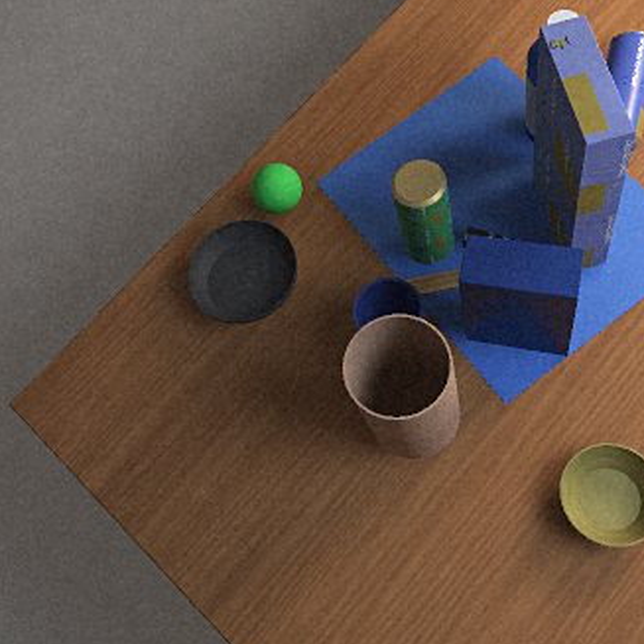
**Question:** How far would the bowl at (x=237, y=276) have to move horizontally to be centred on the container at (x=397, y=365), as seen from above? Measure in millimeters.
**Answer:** 237 mm

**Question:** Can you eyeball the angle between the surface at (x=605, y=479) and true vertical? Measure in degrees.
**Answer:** 88 degrees

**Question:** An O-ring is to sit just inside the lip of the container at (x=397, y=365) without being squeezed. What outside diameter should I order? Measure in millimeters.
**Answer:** 88 mm

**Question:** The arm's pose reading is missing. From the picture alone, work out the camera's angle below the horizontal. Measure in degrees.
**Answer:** 66 degrees

